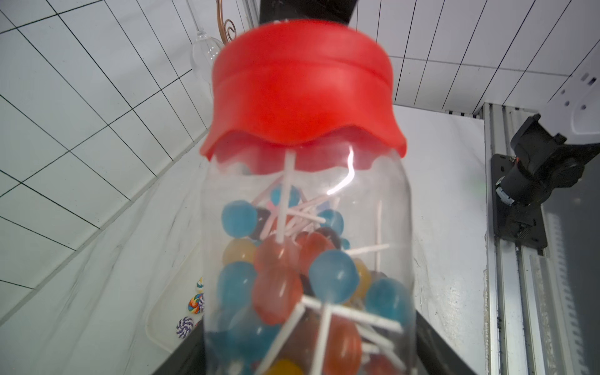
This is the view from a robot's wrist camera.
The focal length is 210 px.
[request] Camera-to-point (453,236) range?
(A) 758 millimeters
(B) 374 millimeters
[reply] B
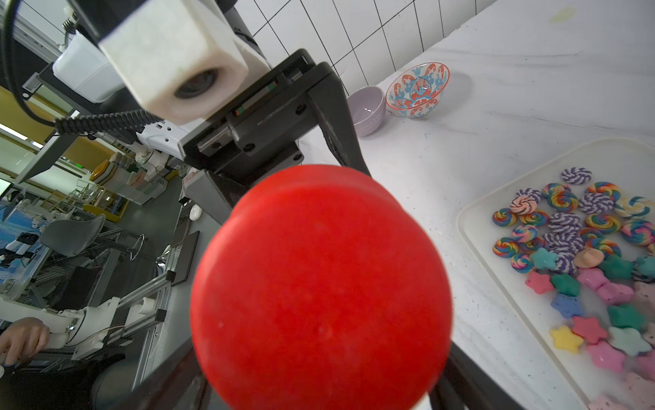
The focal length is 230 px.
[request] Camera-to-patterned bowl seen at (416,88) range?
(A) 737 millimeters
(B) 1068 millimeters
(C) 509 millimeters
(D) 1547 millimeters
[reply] C
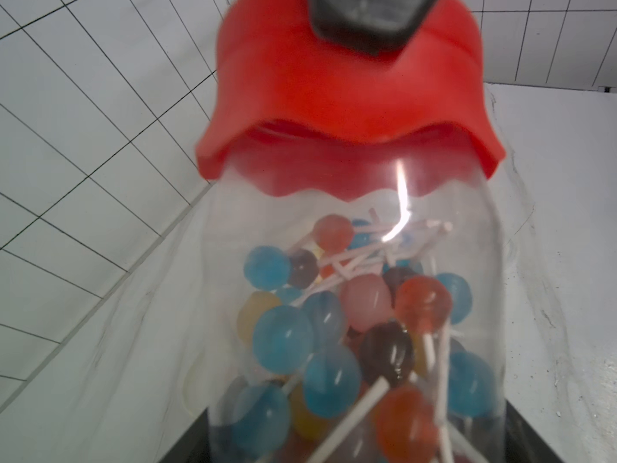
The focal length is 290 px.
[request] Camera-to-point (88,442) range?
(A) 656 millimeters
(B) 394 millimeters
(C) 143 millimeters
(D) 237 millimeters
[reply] B
